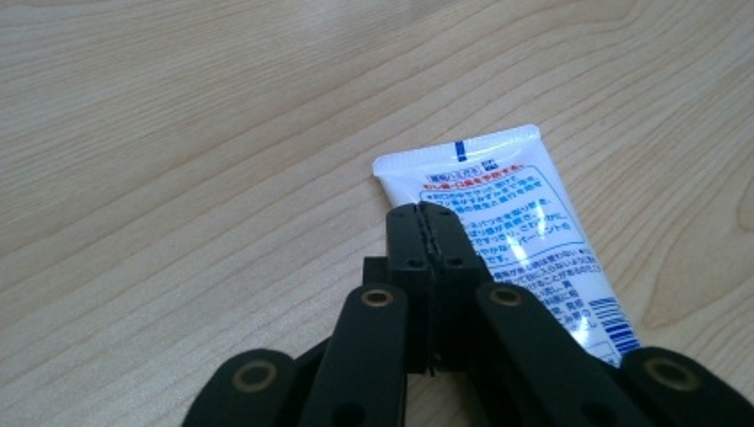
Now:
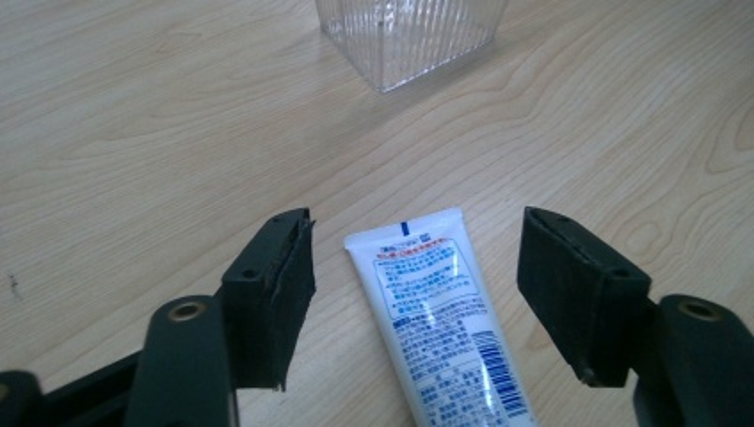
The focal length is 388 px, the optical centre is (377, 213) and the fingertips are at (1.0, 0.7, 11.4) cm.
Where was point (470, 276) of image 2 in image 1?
[568, 217]
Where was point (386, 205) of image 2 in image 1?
[437, 119]
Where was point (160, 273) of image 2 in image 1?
[104, 193]
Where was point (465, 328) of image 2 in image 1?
[576, 292]
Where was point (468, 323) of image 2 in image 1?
[581, 285]
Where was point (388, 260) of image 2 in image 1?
[441, 193]
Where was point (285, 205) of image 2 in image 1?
[293, 112]
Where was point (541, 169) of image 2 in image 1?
[646, 87]
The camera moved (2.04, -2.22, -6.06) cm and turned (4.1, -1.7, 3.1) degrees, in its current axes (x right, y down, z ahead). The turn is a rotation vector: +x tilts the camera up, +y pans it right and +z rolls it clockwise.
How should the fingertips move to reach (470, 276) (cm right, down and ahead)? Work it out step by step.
In image 1: (568, 217)
Lens distortion: small
Without the rotation = (568, 217) rotated by (-4.1, 1.7, -3.1) degrees = (584, 234)
Parallax in x = 584 - 470 = 114 px
Pixels from centre = 584 - 377 = 207 px
Depth = (focal length * move right - pixels from centre * move ahead) / parallax = (388 * 2.04 - 207 * (-6.06)) / 114 = (791.52 - (-1254.42)) / 114 = 2045.94 / 114 = 17.9 cm
Right of the camera = (x - centre x) * depth / focal length = (470 - 377) * 17.9 / 388 = 4.3 cm
Down from the camera = (y - centre y) * depth / focal length = (276 - 213) * 17.9 / 388 = 2.9 cm
Offset = (right, down, depth) - fingertips = (4.3, 2.9, 17.9) - (1.0, 0.7, 11.4) = (3.3, 2.2, 6.5) cm
If I closed now, would that point be between the fingertips? no
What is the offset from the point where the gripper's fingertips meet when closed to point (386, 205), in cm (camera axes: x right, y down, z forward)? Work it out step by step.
In image 1: (437, 119)
Lens distortion: small
Without the rotation = (437, 119) rotated by (-4.1, 1.7, -3.1) degrees = (443, 144)
Parallax in y = 144 - 205 = -61 px
Pixels from centre = 144 - 213 = -69 px
Depth = (focal length * move down - pixels from centre * move ahead) / parallax = (388 * (-2.22) - (-69) * (-6.06)) / (-61) = (-861.36 - 418.14) / (-61) = -1279.5 / (-61) = 21.0 cm
Right of the camera = (x - centre x) * depth / focal length = (386 - 377) * 21.0 / 388 = 0.5 cm
Down from the camera = (y - centre y) * depth / focal length = (205 - 213) * 21.0 / 388 = -0.4 cm
Offset = (right, down, depth) - fingertips = (0.5, -0.4, 21.0) - (1.0, 0.7, 11.4) = (-0.5, -1.1, 9.6) cm
If I closed now, would that point be between the fingertips? no
